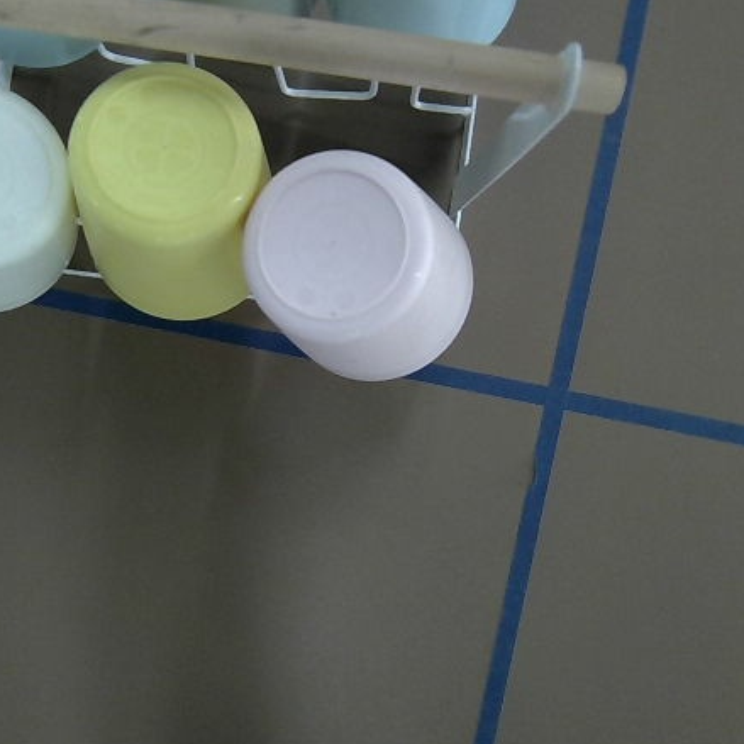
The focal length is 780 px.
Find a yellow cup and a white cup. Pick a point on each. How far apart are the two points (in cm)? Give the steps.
Yellow cup: at (170, 166), depth: about 22.6 cm
White cup: at (358, 265), depth: about 22.2 cm
Gap in the image plane: about 6.1 cm
Depth gap = 22.6 - 22.2 = 0.4 cm
Distance = sqrt(gap in the image plane^2 + depth gap^2) = sqrt(6.1^2 + 0.4^2) = 6.1 cm
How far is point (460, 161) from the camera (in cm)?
38.1
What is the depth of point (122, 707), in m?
0.39
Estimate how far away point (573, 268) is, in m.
0.38
